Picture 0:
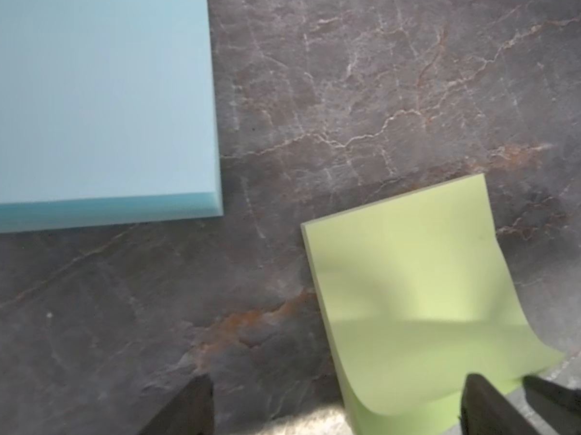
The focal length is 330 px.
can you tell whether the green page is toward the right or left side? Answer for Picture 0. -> right
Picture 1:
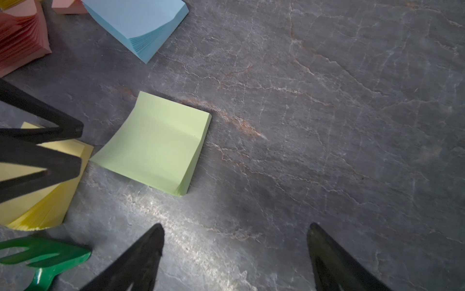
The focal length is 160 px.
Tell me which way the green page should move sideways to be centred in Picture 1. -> right
